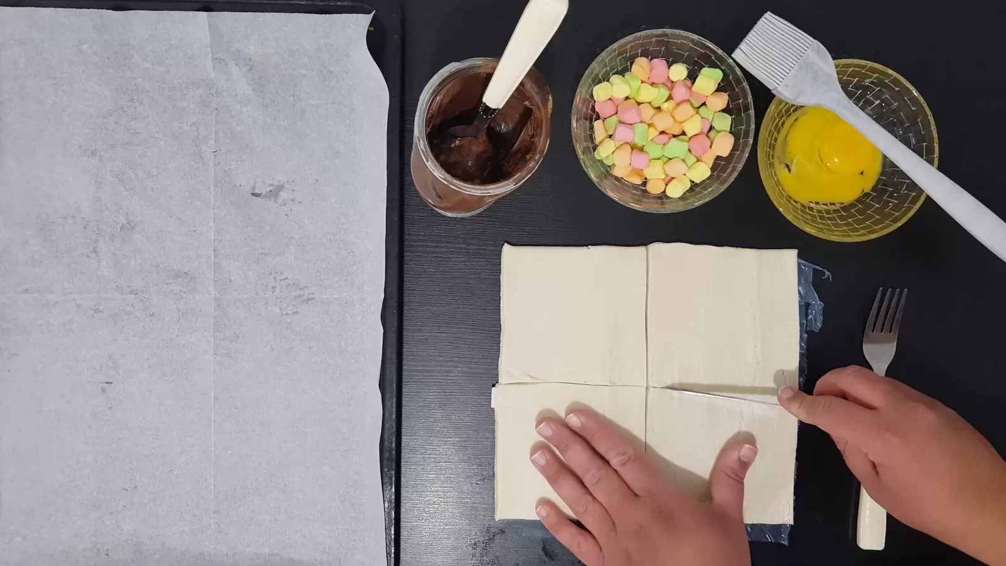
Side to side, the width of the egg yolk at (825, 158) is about 7.4 cm.
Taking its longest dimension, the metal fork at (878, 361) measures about 18.9 cm.
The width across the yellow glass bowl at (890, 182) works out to 13.1 cm.
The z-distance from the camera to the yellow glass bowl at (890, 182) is 54.3 cm.
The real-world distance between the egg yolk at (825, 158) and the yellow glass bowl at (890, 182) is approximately 6.0 cm.
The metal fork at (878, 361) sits 54.9 cm from the camera.
